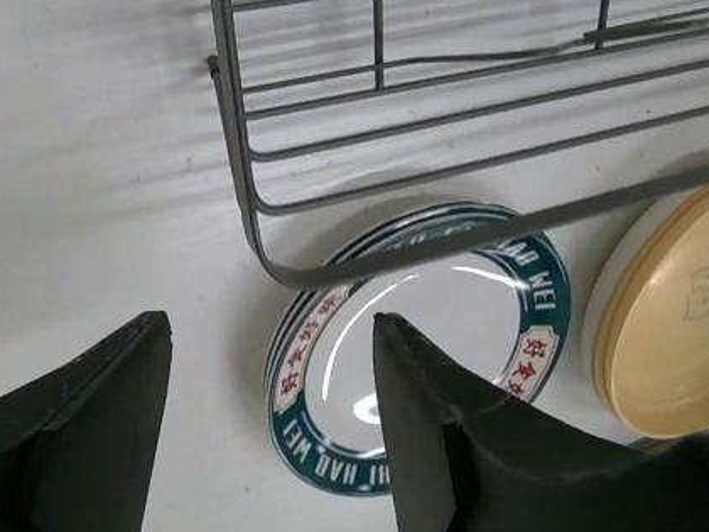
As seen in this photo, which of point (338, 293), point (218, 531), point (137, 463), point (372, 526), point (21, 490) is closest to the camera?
point (21, 490)

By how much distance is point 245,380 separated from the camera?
342 mm

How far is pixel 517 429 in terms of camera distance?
0.08 m

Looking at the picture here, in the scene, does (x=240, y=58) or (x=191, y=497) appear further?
(x=191, y=497)

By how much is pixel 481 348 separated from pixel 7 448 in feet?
1.12

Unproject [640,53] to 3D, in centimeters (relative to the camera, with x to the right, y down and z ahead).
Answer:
(14.6, -10.9, 35.0)

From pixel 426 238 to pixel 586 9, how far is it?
13.4cm

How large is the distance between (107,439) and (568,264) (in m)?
0.35

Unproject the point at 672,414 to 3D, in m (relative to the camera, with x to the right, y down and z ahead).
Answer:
(0.220, 0.103, 0.480)

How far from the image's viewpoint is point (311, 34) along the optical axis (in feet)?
0.88

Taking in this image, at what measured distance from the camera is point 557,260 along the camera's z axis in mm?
362

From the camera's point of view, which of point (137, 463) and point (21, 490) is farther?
point (137, 463)

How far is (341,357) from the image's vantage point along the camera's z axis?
0.35 meters

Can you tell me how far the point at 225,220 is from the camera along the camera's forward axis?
0.29 meters

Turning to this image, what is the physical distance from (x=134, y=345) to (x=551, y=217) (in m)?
0.29

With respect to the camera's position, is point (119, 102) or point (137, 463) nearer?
point (137, 463)

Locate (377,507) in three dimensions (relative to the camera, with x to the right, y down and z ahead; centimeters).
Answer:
(1.5, 16.0, 44.3)

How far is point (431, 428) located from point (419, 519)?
0.02 metres

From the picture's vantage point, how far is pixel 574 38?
0.33 metres

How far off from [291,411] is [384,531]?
6.82 inches

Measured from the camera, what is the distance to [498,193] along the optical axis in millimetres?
354

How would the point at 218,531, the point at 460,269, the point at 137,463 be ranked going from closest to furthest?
the point at 137,463 < the point at 460,269 < the point at 218,531

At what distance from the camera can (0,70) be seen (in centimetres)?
22.2
